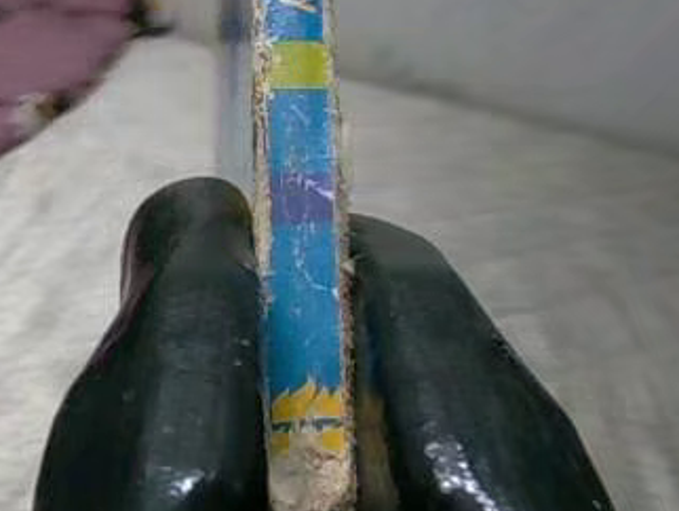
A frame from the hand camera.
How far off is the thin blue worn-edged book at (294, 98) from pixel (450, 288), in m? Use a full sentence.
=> From pixel (450, 288) to the thin blue worn-edged book at (294, 98) it is 0.024 metres.
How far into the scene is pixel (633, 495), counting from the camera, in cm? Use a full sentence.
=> The estimated depth of pixel (633, 495) from the camera is 76.1 centimetres.
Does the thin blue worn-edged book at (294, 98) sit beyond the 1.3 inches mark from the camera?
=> Yes
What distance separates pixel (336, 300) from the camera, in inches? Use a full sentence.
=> In this image, the depth of pixel (336, 300) is roughly 3.0 inches.
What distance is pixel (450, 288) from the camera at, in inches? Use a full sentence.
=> Pixel (450, 288) sits 3.1 inches from the camera.
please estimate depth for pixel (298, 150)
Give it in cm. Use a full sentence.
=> Pixel (298, 150) sits 8.1 centimetres from the camera.
